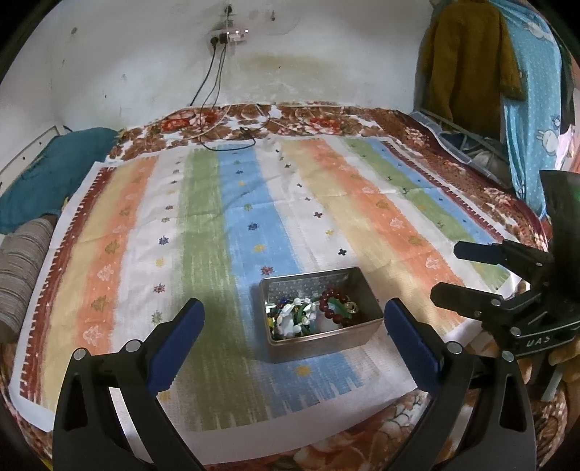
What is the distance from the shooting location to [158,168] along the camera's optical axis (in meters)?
0.588

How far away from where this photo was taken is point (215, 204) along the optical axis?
0.485 m

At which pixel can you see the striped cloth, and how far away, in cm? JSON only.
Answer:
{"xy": [203, 236], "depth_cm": 41.1}

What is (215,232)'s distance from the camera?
420mm

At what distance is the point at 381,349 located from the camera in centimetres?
26.7

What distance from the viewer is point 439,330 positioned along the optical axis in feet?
0.948

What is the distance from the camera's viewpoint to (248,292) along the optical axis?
0.332 metres

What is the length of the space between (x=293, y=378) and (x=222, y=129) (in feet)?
2.942

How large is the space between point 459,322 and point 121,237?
688 mm

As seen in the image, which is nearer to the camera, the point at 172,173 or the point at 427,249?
the point at 427,249

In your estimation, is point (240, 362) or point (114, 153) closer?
point (240, 362)

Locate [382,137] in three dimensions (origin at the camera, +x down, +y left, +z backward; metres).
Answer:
(-0.501, -0.434, -0.954)

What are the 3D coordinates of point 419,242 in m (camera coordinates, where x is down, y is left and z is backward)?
(0.009, -0.286, -0.450)

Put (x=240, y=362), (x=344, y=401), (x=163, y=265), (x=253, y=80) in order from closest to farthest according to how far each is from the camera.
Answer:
(x=344, y=401)
(x=240, y=362)
(x=163, y=265)
(x=253, y=80)

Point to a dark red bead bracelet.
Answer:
[335, 303]

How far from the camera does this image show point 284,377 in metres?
0.238

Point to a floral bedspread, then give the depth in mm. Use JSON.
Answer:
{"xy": [326, 120], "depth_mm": 938}

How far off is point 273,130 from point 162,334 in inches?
35.44

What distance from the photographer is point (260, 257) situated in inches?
15.25

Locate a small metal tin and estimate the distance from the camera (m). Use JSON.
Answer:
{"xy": [363, 339], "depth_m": 0.260}

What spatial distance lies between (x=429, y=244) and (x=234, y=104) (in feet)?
3.231
